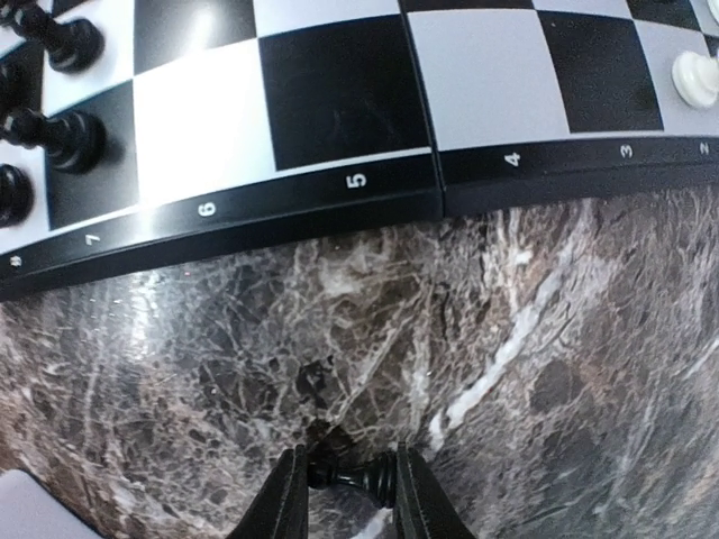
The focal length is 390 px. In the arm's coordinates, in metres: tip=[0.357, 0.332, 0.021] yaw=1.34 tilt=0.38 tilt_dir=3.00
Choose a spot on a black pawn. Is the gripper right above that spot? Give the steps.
Black pawn: at (71, 137)
Going straight down, the gripper lands at: (351, 457)
Error right in the image ≈ -0.064 m
Error up in the image ≈ 0.086 m
Image right, in the arm's axes = (cos(yaw), sin(yaw)) = (cos(1.34), sin(1.34)) = (0.229, 0.973)
Image up, in the arm's axes = (-sin(yaw), cos(yaw)) = (-0.973, 0.229)
Move = error right × image right + error up × image up = -0.064 × (0.229, 0.973) + 0.086 × (-0.973, 0.229) = (-0.098, -0.043) m
New position = tip + move = (0.357, 0.332) + (-0.098, -0.043) = (0.259, 0.289) m
Distance to move = √((-0.098)² + (-0.043)²) = 0.107 m
Lined up (within 0.02 m)? 0.107 ≥ 0.02, so no
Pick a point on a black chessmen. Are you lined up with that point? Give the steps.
Black chessmen: at (16, 188)
Going straight down, the gripper lands at: (351, 457)
Error right in the image ≈ -0.088 m
Error up in the image ≈ 0.076 m
Image right, in the arm's axes = (cos(yaw), sin(yaw)) = (cos(1.34), sin(1.34)) = (0.229, 0.973)
Image up, in the arm's axes = (-sin(yaw), cos(yaw)) = (-0.973, 0.229)
Move = error right × image right + error up × image up = -0.088 × (0.229, 0.973) + 0.076 × (-0.973, 0.229) = (-0.094, -0.068) m
New position = tip + move = (0.357, 0.332) + (-0.094, -0.068) = (0.263, 0.264) m
Distance to move = √((-0.094)² + (-0.068)²) = 0.116 m
Lined up (within 0.02 m)? 0.116 ≥ 0.02, so no
